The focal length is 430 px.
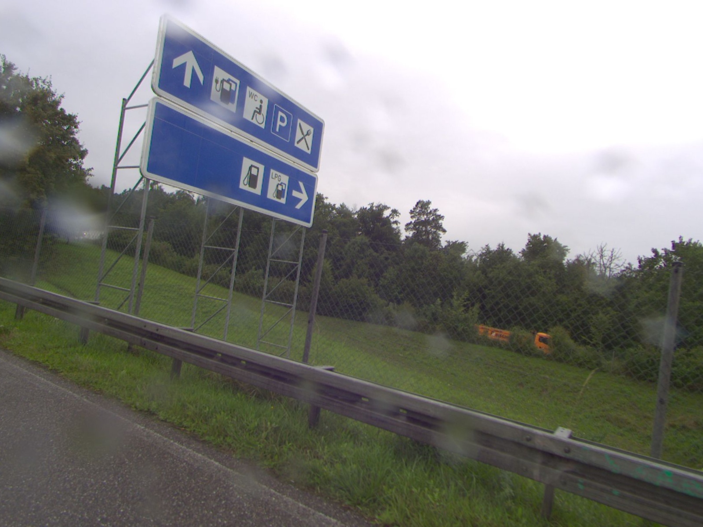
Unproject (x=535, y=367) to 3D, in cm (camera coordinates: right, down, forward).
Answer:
(1552, 843, 3619)

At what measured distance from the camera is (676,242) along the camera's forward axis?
46806 mm

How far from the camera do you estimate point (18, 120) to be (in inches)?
903

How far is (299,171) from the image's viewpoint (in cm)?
1008

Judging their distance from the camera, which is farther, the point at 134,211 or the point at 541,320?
the point at 541,320

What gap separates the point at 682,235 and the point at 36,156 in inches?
2314

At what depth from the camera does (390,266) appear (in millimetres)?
68214

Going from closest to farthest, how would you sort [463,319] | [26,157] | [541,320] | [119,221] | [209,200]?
[119,221], [209,200], [26,157], [463,319], [541,320]

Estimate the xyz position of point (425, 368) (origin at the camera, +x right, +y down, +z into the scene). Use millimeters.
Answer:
(6313, 8604, 36585)

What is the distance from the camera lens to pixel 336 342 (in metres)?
39.7

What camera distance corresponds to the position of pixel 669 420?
29.0 metres

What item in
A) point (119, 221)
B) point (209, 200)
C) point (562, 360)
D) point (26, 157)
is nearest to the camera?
point (119, 221)

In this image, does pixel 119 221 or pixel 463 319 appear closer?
pixel 119 221

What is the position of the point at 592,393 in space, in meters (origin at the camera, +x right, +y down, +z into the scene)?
(18.33, 9.50, 32.48)

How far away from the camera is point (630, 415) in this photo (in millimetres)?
30023

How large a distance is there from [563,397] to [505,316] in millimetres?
25095

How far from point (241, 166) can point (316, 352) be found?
28133 mm

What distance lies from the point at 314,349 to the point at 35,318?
29.7 meters

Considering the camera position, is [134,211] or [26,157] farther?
[26,157]

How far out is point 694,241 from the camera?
50674mm

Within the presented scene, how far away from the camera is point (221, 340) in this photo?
37.4 metres

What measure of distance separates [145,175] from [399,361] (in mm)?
32781

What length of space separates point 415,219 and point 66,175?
5939 cm
